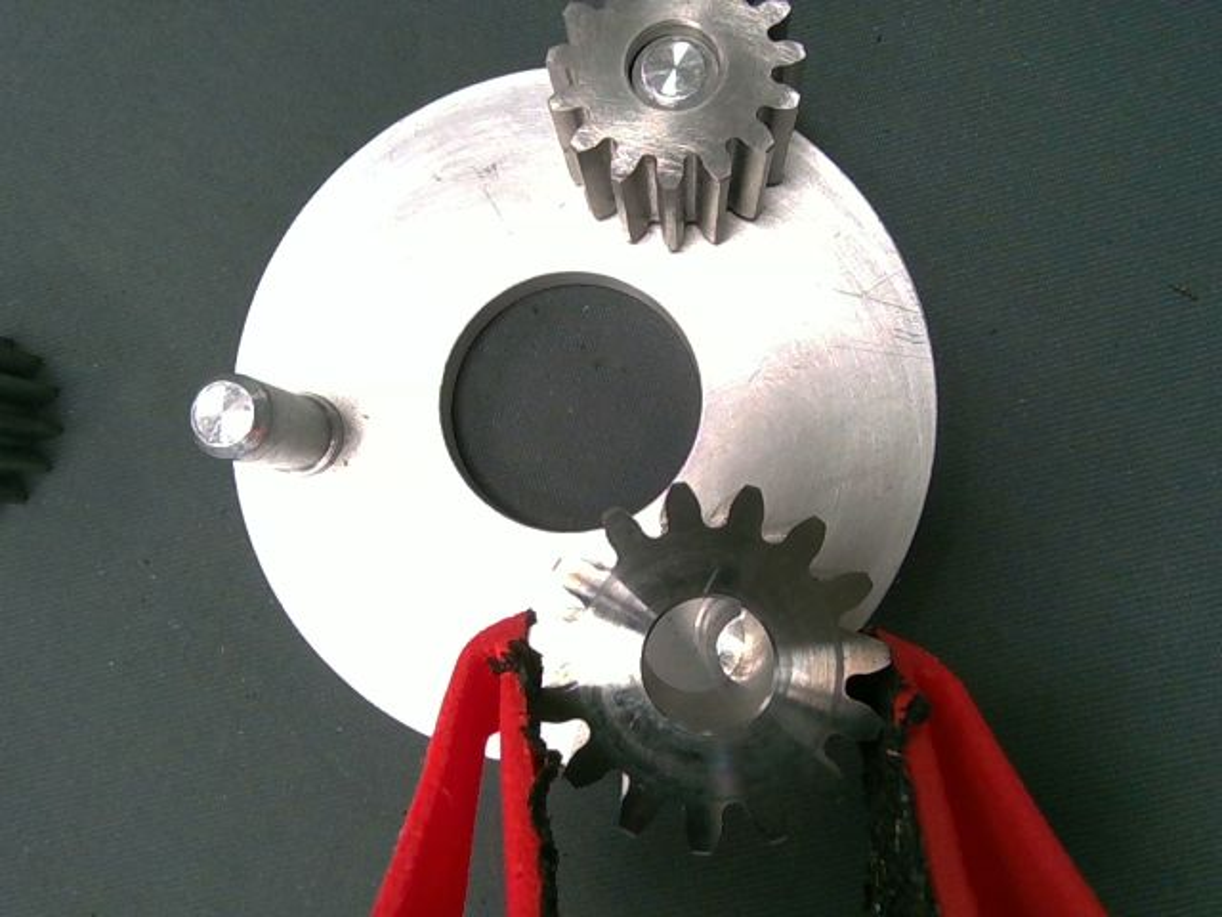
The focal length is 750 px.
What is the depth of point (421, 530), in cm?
14.0
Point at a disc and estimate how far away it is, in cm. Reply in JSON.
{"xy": [455, 218], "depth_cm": 14.4}
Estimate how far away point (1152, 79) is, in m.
0.146
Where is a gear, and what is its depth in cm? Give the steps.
Position in the image: (676, 96)
Edges: (556, 125), (793, 125)
Apparent span = 793 - 556 = 237 px
Physical span ≈ 3.8 cm
Depth = focal length * physical span / apparent span = 750 * 3.8 / 237 = 12.0 cm
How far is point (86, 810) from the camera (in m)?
0.146
